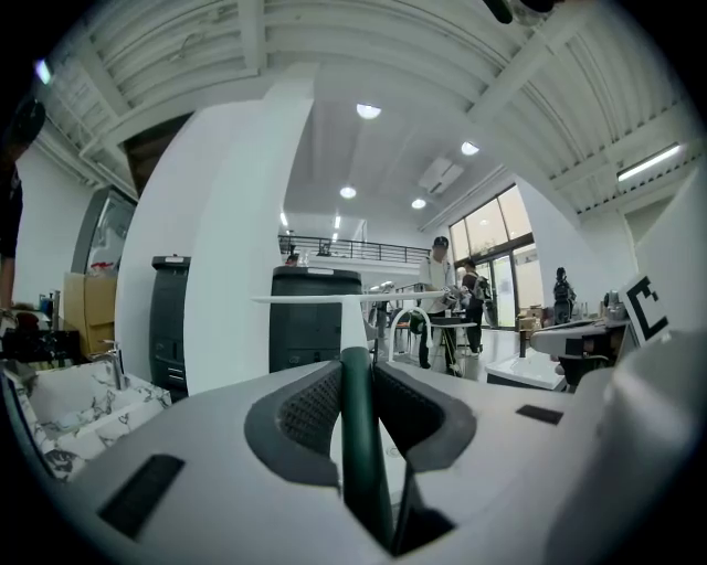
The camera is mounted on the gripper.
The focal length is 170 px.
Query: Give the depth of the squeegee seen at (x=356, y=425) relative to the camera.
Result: around 0.077 meters
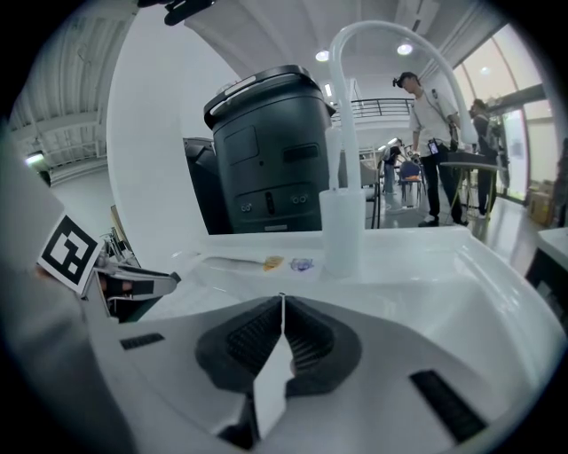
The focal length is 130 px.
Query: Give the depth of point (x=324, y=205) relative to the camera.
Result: around 0.157 meters
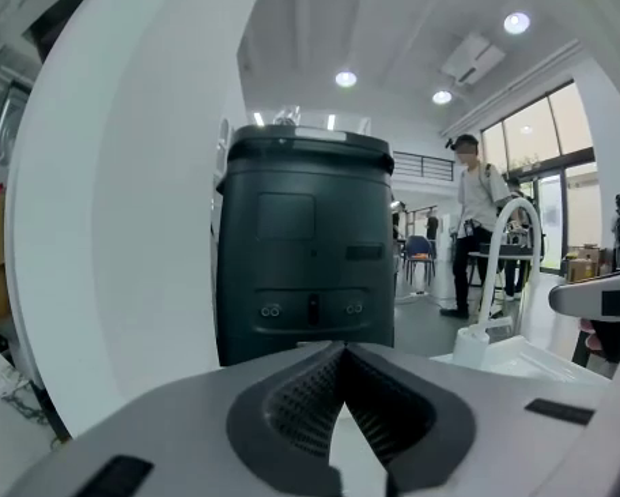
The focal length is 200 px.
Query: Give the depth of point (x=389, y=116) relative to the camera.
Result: around 4.943 meters
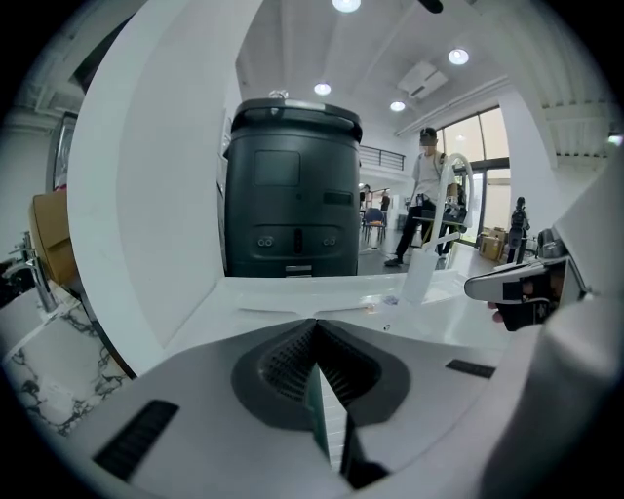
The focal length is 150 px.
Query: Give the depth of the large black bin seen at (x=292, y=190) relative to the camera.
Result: around 0.467 meters
